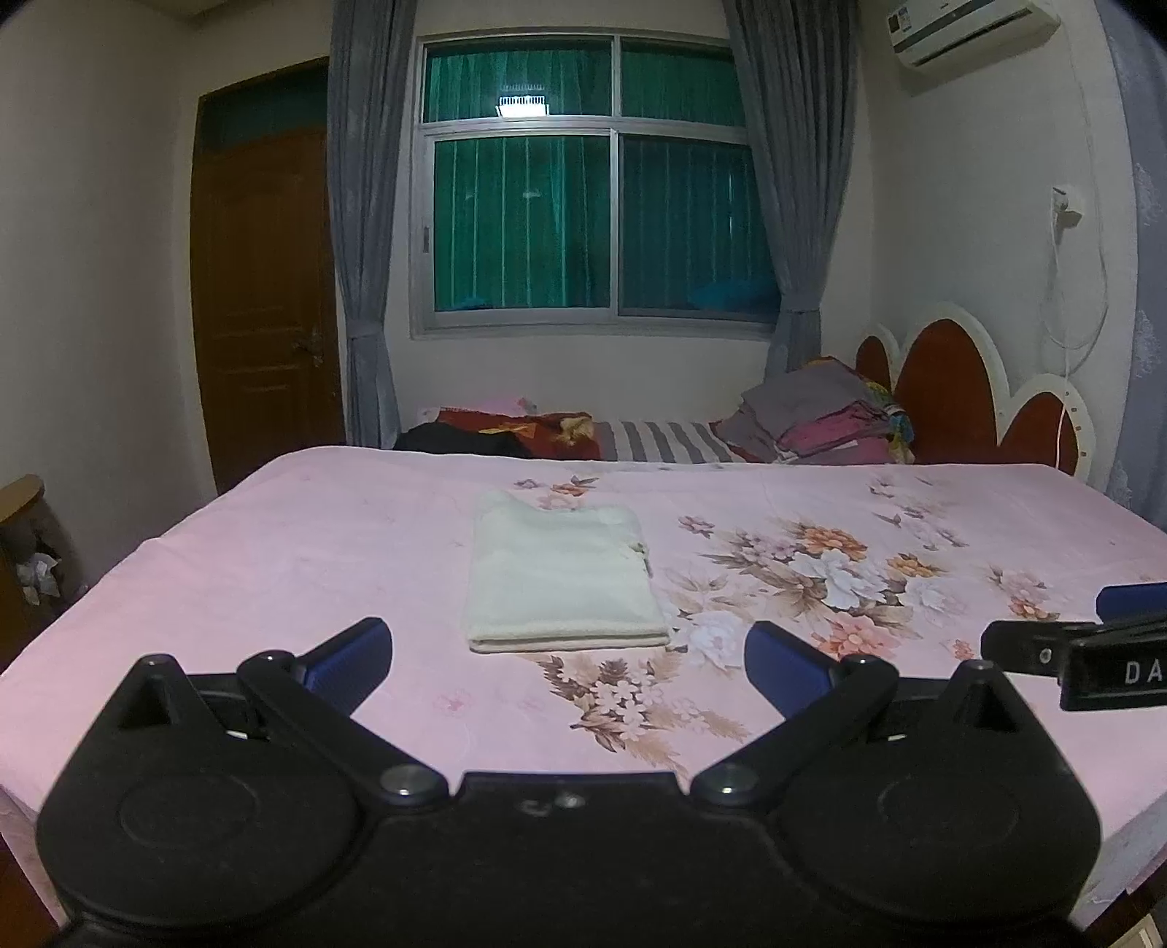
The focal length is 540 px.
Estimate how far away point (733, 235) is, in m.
2.066
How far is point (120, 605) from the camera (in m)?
0.429
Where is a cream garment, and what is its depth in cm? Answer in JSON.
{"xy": [557, 575], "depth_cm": 52.7}
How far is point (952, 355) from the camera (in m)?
1.428
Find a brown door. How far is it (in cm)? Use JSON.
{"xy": [267, 291], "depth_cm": 197.1}
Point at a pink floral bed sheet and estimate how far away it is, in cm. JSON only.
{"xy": [291, 539], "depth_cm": 60.7}
